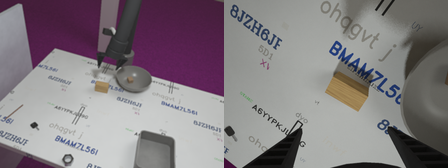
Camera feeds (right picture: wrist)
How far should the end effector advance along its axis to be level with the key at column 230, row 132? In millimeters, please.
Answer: 192 millimeters.
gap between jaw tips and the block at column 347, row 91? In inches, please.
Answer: 3.2 inches.
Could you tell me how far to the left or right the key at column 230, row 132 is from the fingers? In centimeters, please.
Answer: 25.5 centimeters left.
